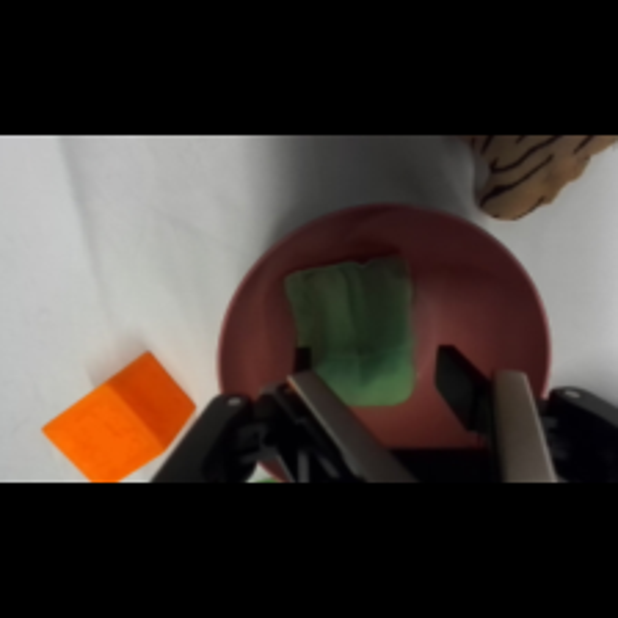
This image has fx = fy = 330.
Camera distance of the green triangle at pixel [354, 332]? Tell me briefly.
191 mm from the camera.
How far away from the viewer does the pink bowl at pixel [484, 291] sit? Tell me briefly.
The depth is 194 mm.
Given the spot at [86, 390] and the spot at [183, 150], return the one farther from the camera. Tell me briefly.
The spot at [86, 390] sits farther back.
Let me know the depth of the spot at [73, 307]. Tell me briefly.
237 mm.
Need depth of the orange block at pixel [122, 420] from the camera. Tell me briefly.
It's 202 mm away.
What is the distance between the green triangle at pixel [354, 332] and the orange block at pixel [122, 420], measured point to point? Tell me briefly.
Somewhere around 150 mm.
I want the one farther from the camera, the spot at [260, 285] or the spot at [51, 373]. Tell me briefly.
the spot at [51, 373]
